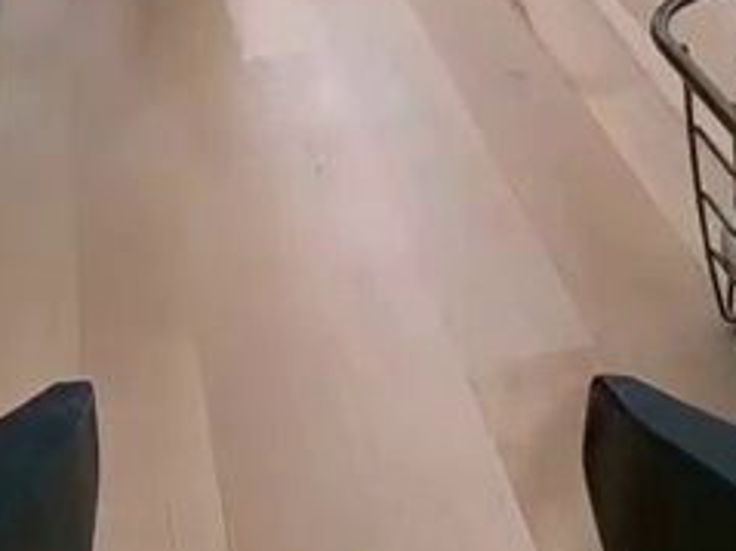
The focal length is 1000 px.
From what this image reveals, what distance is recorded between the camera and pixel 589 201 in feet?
1.375

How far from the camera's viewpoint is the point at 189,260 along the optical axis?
42.1 centimetres

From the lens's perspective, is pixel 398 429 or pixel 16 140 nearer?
pixel 398 429

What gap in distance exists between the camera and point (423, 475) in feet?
1.103

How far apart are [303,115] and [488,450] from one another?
211 millimetres

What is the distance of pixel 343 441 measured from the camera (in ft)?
1.141

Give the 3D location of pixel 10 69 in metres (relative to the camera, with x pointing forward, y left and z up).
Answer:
(0.554, 0.206, 0.119)

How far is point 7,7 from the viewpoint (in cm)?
60.8

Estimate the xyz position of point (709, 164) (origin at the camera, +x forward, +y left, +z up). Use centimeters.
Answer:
(42.5, -13.6, 4.5)

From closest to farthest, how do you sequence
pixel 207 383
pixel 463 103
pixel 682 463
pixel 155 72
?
pixel 682 463
pixel 207 383
pixel 463 103
pixel 155 72

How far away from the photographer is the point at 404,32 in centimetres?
52.5

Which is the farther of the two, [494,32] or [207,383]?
[494,32]

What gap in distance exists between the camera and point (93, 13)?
585 mm

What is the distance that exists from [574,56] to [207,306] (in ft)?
0.712

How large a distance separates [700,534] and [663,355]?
11.10 inches

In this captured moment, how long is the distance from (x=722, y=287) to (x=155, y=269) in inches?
8.68

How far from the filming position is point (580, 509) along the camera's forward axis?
0.322m

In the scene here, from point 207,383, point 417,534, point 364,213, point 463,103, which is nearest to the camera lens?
point 417,534

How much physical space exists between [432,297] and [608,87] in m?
0.147

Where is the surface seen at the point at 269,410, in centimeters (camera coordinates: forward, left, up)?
(36.1, 3.6, -4.9)

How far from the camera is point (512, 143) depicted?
0.451 meters

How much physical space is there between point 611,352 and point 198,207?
0.620 ft

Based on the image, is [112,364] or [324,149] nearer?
[112,364]
